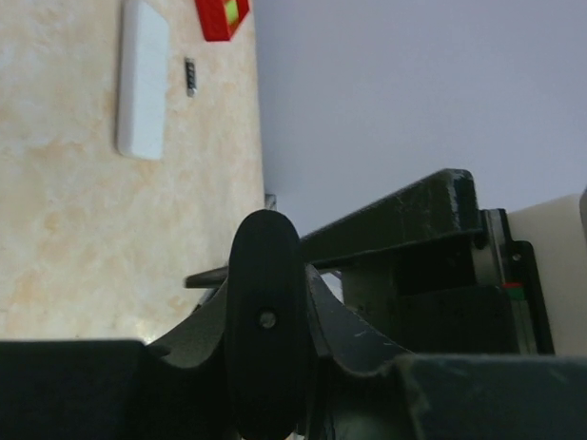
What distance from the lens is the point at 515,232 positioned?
14.3 centimetres

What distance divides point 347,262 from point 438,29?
65.3 centimetres

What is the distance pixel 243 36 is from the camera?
0.64 metres

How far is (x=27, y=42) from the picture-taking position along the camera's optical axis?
0.25m

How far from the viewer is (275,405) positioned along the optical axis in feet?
0.26

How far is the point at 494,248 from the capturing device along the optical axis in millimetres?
136

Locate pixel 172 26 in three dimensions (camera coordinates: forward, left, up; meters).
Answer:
(0.424, 0.127, 0.204)

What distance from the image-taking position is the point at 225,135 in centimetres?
59.7

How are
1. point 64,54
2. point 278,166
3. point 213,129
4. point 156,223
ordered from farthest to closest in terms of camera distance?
point 278,166 → point 213,129 → point 156,223 → point 64,54

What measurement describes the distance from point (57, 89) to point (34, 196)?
0.252 ft

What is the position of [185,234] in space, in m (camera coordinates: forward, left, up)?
(0.492, 0.130, -0.017)

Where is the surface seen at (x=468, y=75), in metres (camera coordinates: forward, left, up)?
(0.704, -0.295, 0.245)

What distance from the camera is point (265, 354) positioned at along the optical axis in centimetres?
7.8

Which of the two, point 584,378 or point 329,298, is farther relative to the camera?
point 329,298

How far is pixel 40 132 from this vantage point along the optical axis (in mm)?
266

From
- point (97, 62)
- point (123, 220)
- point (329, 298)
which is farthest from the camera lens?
point (123, 220)

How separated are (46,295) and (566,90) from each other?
0.79 metres

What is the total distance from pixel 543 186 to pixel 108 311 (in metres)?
0.75

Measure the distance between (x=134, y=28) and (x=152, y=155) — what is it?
108 mm

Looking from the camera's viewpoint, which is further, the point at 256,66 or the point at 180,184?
the point at 256,66

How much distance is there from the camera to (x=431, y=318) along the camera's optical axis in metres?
0.15

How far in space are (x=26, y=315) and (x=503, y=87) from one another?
2.445 feet

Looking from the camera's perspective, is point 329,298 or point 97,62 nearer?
point 329,298
